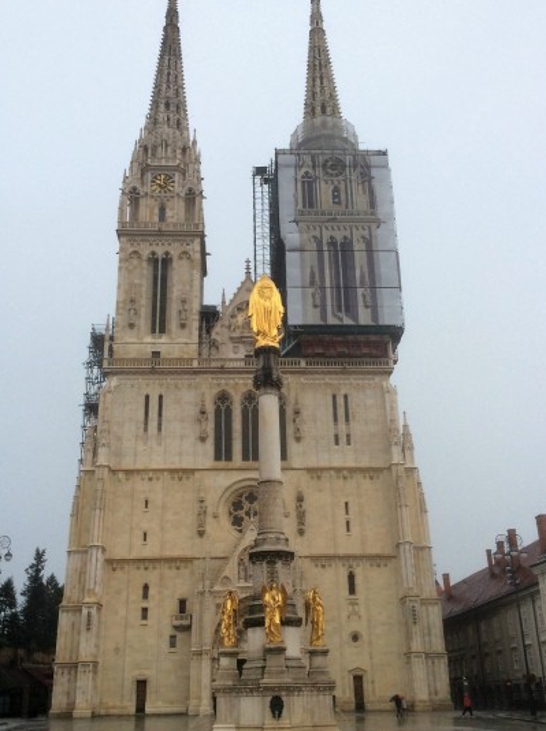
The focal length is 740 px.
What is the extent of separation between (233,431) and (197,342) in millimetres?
6127

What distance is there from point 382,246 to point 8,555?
106ft

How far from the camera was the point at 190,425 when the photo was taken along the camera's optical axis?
42.0m

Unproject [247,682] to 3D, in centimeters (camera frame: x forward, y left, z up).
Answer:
(1621, 57, -697)

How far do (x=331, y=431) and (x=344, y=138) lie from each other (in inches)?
1054

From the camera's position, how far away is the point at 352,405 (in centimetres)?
4327

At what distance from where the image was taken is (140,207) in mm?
48490

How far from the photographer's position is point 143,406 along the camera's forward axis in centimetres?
4221

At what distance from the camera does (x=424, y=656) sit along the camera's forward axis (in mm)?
37031

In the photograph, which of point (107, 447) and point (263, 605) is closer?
point (263, 605)

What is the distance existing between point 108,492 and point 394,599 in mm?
16271

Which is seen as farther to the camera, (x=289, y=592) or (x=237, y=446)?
(x=237, y=446)

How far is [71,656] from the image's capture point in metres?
36.9

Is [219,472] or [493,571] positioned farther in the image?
[493,571]

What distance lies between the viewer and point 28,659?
181 feet

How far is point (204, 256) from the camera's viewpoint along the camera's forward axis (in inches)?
2026

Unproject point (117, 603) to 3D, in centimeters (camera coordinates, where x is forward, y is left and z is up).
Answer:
(3807, 804, -1227)

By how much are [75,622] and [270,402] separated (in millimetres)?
23099

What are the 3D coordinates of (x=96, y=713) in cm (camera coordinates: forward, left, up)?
(3574, 856, -1691)

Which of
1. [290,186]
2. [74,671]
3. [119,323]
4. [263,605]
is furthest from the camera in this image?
[290,186]

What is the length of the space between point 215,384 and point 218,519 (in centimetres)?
786

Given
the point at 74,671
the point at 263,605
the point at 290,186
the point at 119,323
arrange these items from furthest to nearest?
the point at 290,186
the point at 119,323
the point at 74,671
the point at 263,605

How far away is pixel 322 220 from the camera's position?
51.6 m
